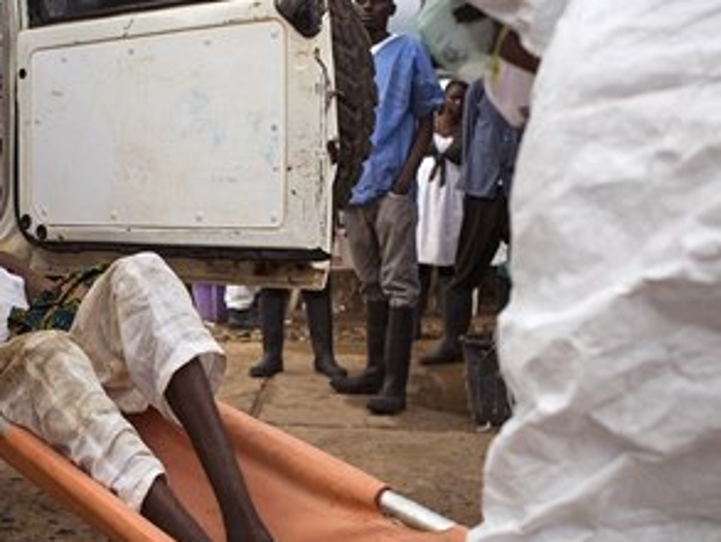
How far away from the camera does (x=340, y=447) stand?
4211mm

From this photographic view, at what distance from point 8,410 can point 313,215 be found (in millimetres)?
965

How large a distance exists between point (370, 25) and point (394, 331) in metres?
1.43

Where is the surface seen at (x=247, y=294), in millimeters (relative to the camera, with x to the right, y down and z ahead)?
(-807, 168, 7413)

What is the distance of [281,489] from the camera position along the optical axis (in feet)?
7.51

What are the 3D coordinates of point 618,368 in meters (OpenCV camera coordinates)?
(0.23, 0.09, 1.02)

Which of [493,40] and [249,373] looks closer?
[493,40]

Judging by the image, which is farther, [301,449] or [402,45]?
[402,45]

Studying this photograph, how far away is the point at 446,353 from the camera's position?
19.6ft

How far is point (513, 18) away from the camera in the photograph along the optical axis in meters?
1.18

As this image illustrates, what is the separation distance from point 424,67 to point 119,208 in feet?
6.99

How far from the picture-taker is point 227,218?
2.87m

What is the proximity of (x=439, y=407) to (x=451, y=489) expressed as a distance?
129cm

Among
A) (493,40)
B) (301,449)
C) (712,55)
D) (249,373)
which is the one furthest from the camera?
(249,373)

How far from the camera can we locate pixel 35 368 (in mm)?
2217

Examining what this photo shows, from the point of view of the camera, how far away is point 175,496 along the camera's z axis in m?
2.14

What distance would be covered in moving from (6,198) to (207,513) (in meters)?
1.50

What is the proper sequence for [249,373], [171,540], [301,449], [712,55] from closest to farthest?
[712,55] < [171,540] < [301,449] < [249,373]

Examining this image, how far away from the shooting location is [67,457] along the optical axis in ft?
7.05

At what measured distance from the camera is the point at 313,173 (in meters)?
2.76

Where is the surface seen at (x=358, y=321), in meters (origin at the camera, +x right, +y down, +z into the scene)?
(-0.03, 0.38, 8.00)

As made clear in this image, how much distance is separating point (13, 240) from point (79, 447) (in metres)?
1.34
